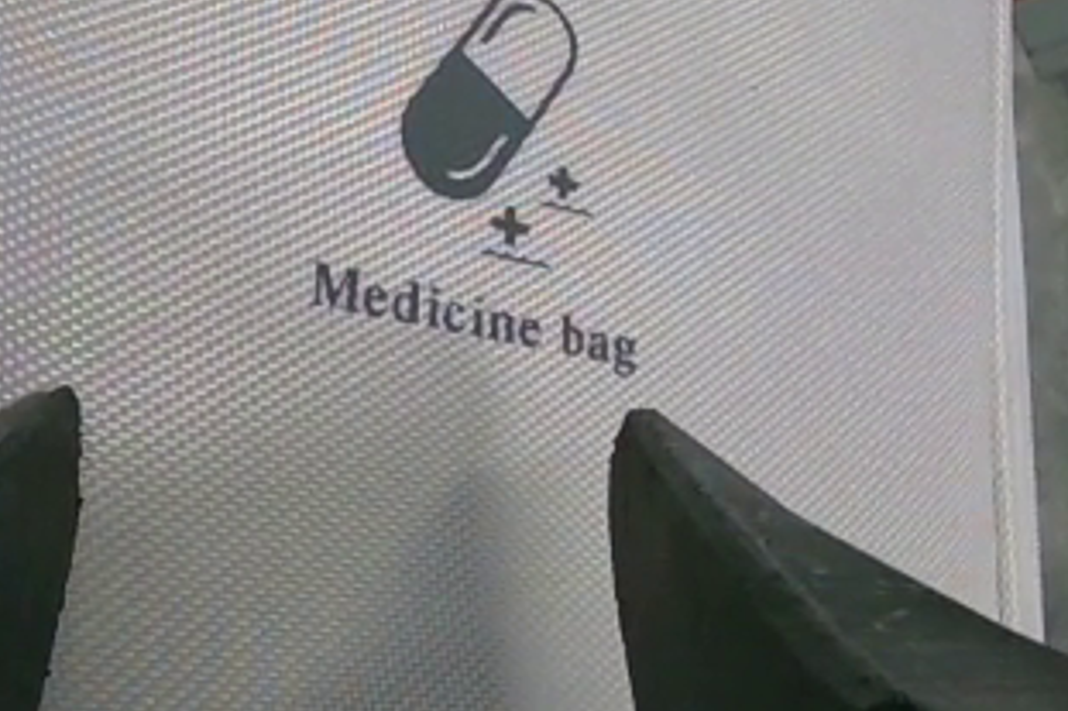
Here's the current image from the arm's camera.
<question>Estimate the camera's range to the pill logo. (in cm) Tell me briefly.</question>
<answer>The pill logo appears at a camera distance of 18.6 centimeters.</answer>
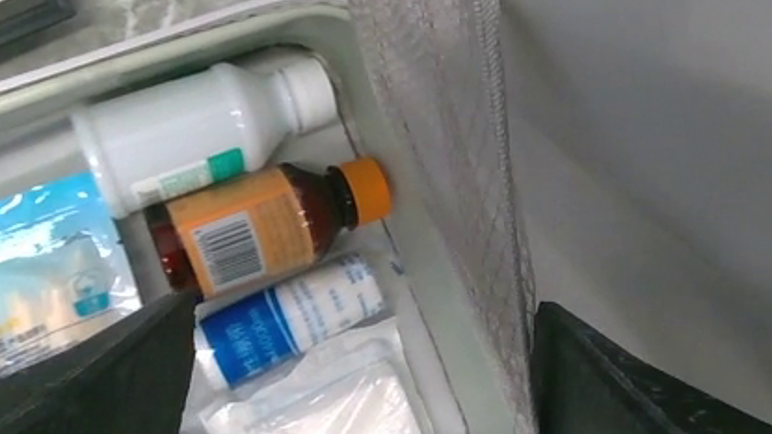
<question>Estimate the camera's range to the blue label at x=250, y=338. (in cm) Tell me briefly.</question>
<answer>The blue label at x=250, y=338 appears at a camera distance of 30.1 centimeters.</answer>
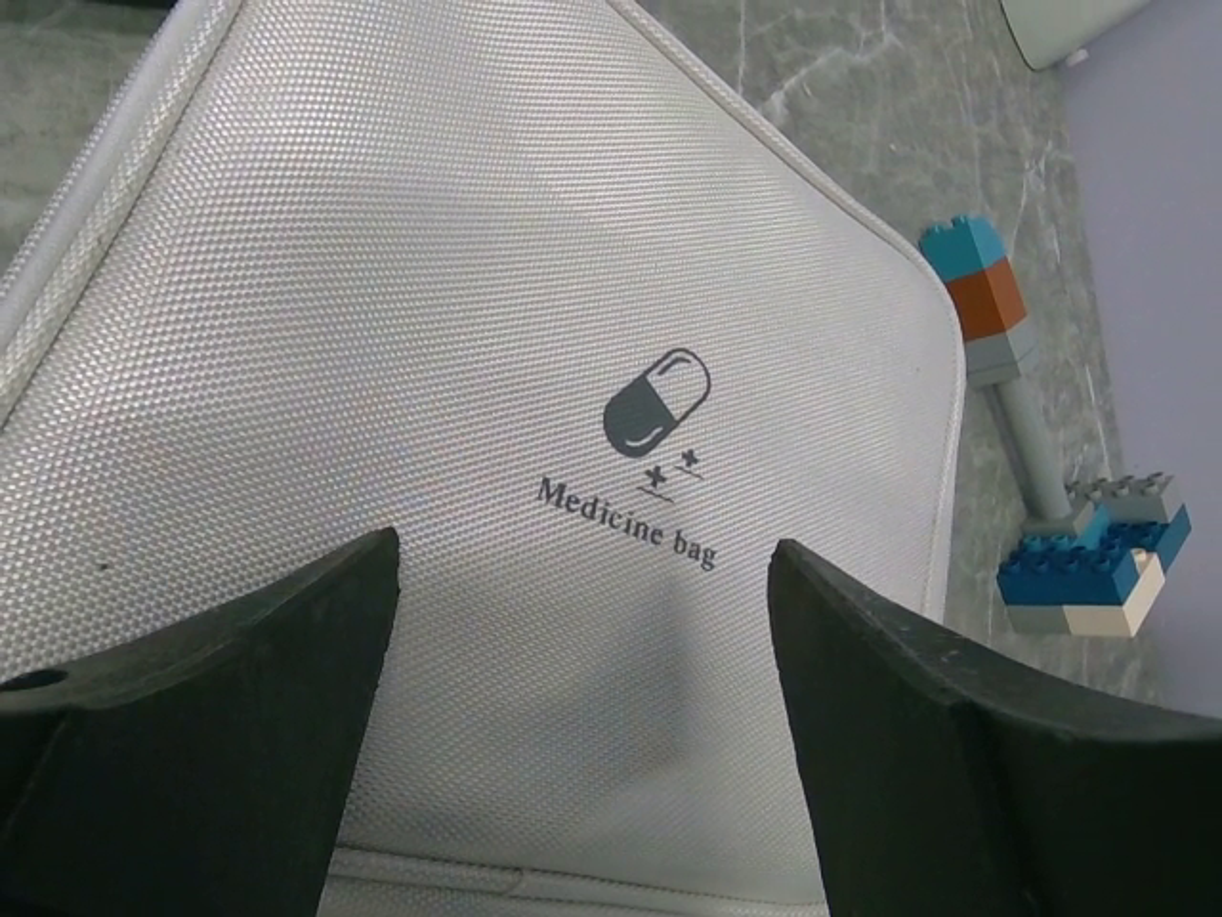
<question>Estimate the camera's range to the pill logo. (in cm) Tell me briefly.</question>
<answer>The pill logo appears at a camera distance of 18.8 centimeters.</answer>
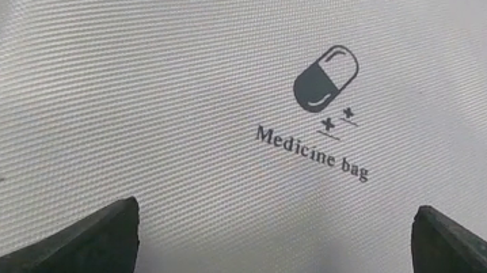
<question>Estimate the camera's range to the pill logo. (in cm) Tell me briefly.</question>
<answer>The pill logo appears at a camera distance of 21.7 centimeters.</answer>
